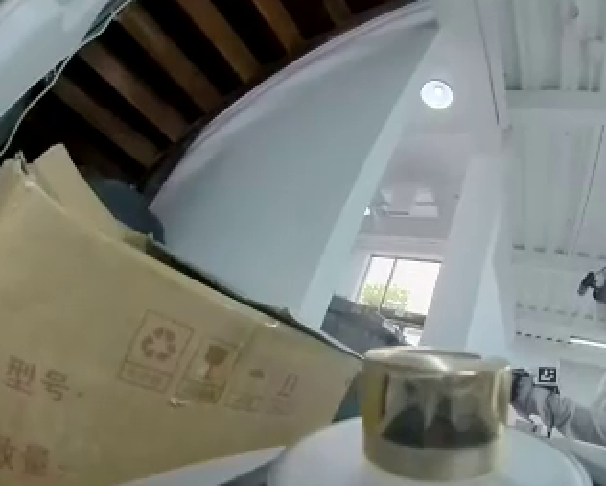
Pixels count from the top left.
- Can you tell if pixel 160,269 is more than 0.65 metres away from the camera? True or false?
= false
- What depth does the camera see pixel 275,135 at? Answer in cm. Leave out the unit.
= 141.0
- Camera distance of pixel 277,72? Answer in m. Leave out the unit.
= 1.561
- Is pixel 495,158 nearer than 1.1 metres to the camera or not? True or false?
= false
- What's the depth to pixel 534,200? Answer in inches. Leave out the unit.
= 79.4
